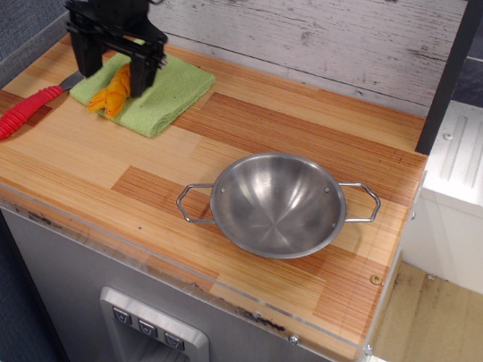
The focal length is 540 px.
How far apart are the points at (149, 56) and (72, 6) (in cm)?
8.3
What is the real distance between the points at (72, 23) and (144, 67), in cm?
8.4
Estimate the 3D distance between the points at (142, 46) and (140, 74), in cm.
2.4
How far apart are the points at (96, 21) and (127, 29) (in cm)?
3.0
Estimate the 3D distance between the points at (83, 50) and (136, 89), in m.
0.060
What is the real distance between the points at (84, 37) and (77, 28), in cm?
1.0
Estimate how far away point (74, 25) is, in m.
0.484
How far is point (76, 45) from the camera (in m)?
0.491
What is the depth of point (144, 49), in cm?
46.6
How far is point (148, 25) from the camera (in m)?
0.468
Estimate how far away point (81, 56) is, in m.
0.497
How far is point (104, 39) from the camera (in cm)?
48.4
